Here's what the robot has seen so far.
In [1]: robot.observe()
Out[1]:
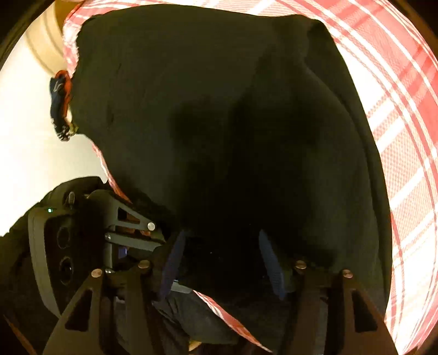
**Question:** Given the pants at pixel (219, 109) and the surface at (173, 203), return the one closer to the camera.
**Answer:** the pants at pixel (219, 109)

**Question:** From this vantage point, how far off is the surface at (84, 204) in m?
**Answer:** roughly 0.114 meters

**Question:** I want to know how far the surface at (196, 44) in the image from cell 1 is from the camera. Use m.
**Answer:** roughly 0.088 meters

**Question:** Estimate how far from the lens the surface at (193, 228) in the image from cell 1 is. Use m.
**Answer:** roughly 0.142 meters

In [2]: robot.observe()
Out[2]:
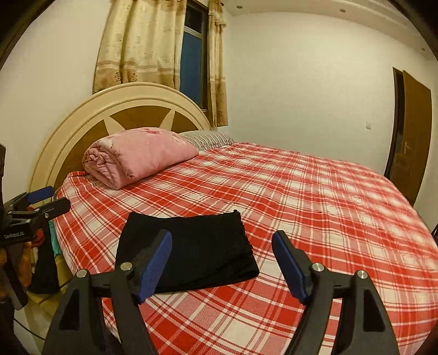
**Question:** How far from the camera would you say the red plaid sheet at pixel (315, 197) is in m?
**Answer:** roughly 0.624 meters

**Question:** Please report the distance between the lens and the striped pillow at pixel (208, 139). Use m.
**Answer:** roughly 1.282 meters

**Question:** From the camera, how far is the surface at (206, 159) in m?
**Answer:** roughly 1.019 meters

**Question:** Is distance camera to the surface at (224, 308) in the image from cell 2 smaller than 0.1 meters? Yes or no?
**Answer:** no

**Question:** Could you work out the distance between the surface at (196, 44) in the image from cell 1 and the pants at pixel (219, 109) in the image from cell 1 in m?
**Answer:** roughly 0.057 meters

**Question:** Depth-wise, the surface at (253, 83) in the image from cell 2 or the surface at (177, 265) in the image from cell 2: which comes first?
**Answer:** the surface at (177, 265) in the image from cell 2

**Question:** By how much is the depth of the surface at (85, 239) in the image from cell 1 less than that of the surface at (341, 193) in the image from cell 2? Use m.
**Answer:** 0.540 meters

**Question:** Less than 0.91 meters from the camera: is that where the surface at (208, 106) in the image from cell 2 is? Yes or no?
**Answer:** no

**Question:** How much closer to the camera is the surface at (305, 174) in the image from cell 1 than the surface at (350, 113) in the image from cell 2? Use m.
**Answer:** 1.470 meters

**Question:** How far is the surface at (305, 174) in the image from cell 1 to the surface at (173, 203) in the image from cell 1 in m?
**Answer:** roughly 0.107 meters

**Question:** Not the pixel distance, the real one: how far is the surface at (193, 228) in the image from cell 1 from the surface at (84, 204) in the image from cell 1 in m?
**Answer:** roughly 0.106 meters

